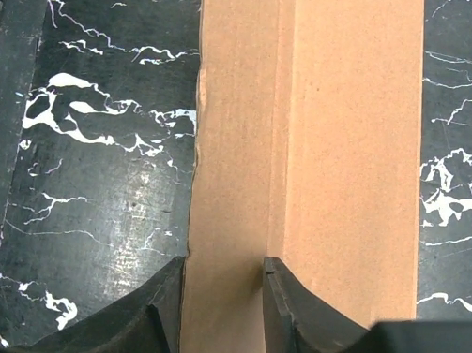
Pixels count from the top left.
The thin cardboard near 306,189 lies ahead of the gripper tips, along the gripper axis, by 46 millimetres.
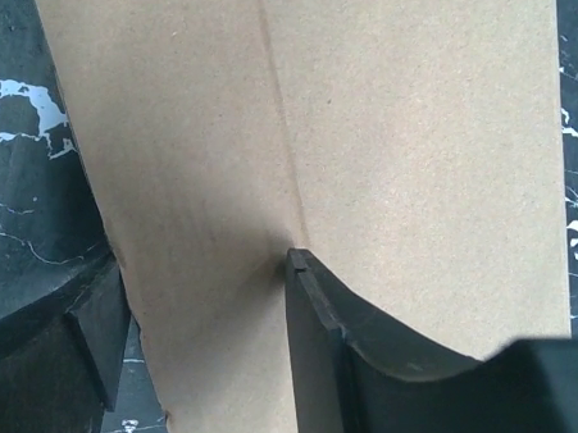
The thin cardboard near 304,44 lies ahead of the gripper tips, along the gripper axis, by 33 millimetres.
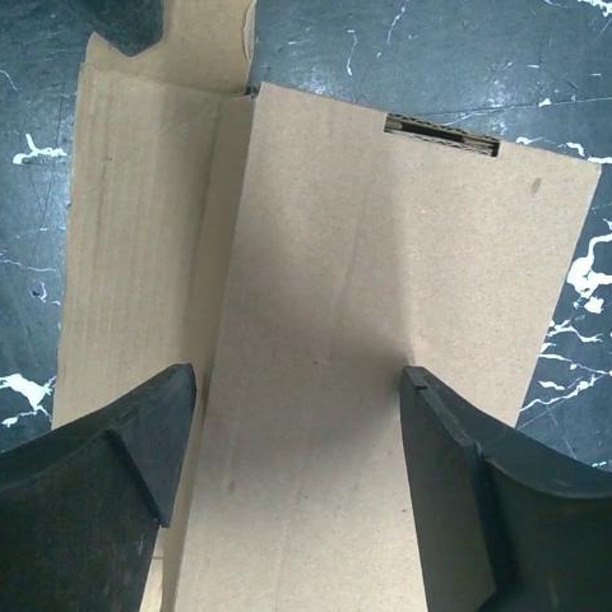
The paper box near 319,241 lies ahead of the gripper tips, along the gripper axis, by 18 millimetres.
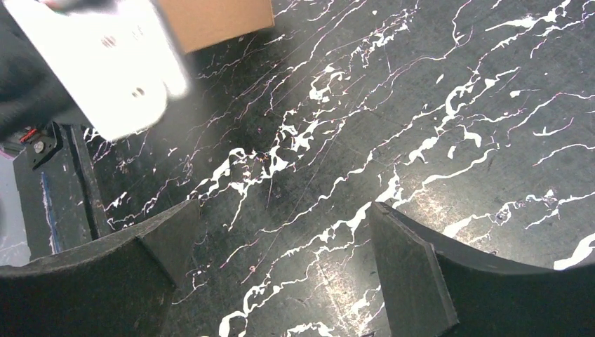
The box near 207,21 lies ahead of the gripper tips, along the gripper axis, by 187 millimetres.
